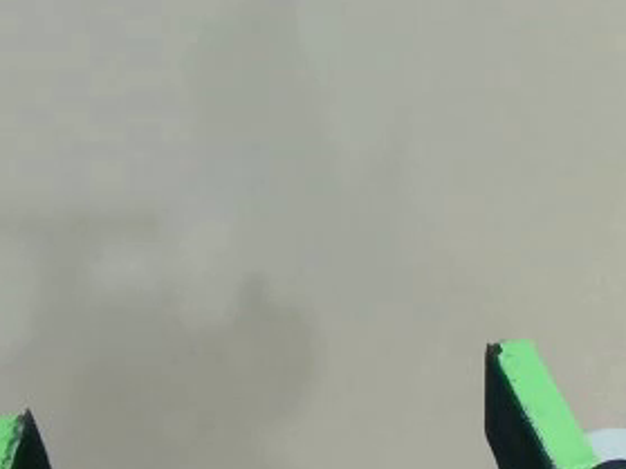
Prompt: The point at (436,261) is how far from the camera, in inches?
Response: Around 16.1 inches.

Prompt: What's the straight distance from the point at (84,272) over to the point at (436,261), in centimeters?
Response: Close to 17.2 centimeters.

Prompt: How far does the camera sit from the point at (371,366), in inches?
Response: 15.7 inches or so.

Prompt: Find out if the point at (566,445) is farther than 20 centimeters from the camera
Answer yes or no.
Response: no

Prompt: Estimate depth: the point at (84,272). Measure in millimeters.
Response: I'd say 368 millimeters.

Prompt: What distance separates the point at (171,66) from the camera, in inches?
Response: Looks like 14.9 inches.

